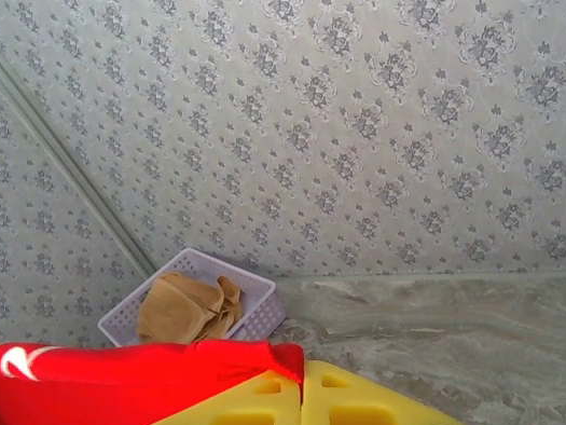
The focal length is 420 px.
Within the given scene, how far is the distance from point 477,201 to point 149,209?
2.225 feet

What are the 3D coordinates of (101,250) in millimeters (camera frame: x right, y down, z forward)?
(-423, 90, 992)

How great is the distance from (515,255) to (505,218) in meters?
0.077

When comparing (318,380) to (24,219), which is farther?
(24,219)

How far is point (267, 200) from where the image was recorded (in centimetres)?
79.7

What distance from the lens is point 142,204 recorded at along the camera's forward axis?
952 mm

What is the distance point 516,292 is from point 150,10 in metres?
0.702

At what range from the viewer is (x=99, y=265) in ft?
3.223

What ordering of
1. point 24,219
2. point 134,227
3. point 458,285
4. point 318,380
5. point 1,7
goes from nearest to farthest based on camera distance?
point 318,380 < point 458,285 < point 1,7 < point 24,219 < point 134,227

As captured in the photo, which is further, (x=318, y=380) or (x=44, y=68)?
(x=44, y=68)

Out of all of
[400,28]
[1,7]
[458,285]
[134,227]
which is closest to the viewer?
[400,28]

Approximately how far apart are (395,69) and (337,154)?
163mm

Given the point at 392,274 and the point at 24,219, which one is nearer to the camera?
the point at 392,274

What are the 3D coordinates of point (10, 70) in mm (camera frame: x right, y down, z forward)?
(-531, -276, 837)

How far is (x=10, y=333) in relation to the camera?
807 mm

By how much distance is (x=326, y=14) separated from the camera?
54.9cm

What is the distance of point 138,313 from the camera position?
916mm

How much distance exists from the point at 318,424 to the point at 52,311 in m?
0.964

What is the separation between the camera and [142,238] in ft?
3.415

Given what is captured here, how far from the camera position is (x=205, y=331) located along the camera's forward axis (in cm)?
81.7

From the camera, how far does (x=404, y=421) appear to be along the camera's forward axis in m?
0.064

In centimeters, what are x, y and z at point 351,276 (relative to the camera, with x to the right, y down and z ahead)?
(13.3, 12.4, 80.7)

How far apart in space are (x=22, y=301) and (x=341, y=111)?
0.712m
